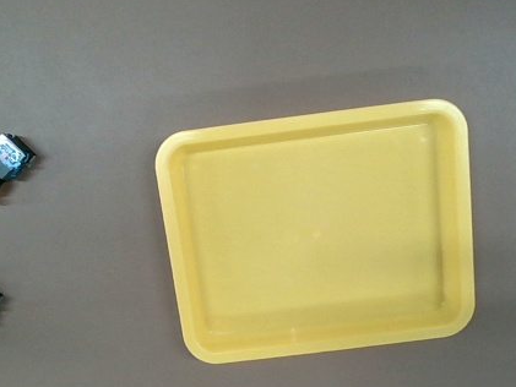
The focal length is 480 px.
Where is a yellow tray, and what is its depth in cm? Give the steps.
Location: (318, 227)
Edge pixels: (170, 251), (470, 214)
Size in pixels = √((470 - 170)² + (251 - 214)²) = 302 px
True size ≈ 32.7 cm
Depth = focal length × true size / size in pixels = 480 × 32.7 / 302 = 52.0 cm
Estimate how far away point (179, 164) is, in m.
0.523
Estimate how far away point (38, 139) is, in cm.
53.3
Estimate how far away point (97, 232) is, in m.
0.552
